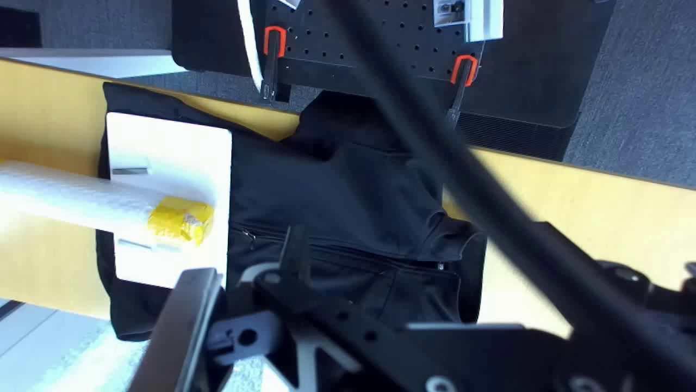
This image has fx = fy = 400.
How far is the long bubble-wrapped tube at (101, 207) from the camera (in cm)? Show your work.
Real span ≈ 7.6 cm
Edge pixels: (97, 229), (108, 180)
Span in the image = √((108 − 97)² + (229 − 180)²) = 50 px
Distance from the camera = focal length × real span / span in the image = 400 × 7.6 / 50 = 60.8 cm
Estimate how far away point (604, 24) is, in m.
0.515
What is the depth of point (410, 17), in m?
0.528
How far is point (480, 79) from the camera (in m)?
0.557
